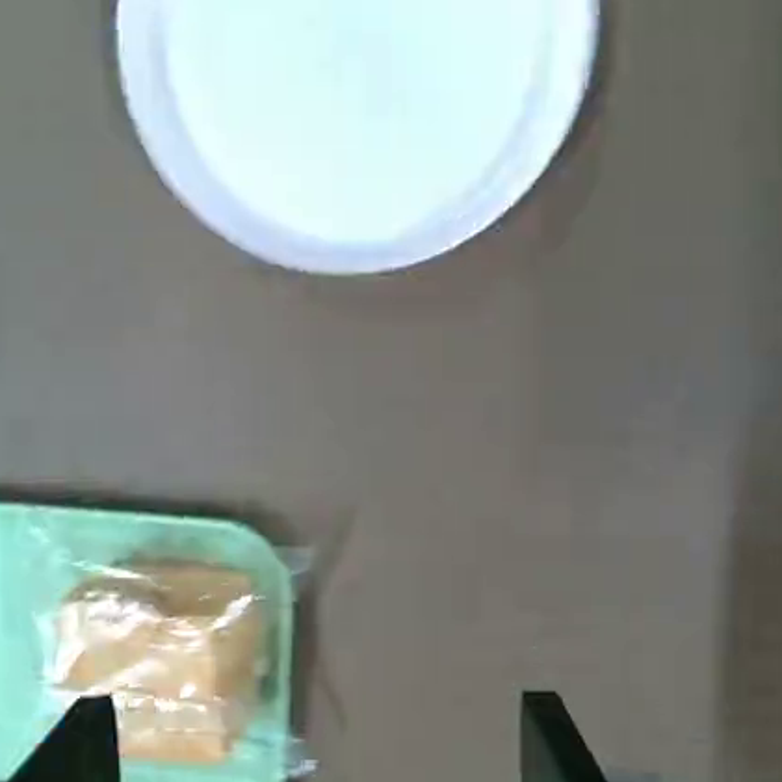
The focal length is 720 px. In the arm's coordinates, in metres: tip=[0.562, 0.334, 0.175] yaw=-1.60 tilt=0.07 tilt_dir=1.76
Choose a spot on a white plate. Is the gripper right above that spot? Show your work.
White plate: pixel (335, 134)
Spot straight below the gripper: (373, 520)
Gap right in the picture ≈ -0.014 m
Gap up in the picture ≈ 0.164 m
Picture right, in the arm's axes = (cos(yaw), sin(yaw)) = (cos(-1.60), sin(-1.60)) = (-0.029, -1.000)
Picture up, in the arm's axes = (-sin(yaw), cos(yaw)) = (1.000, -0.029)
Move = gap right * picture right + gap up * picture up = -0.014 * (-0.029, -1.000) + 0.164 * (1.000, -0.029) = (0.164, 0.009) m
Target = tip + move = (0.562, 0.334) + (0.164, 0.009) = (0.726, 0.343) m
Length of the move = sqrt(0.164^2 + 0.009^2) = 0.164 m
Lined up (within 0.02 m)? 0.164 >= 0.02, so no
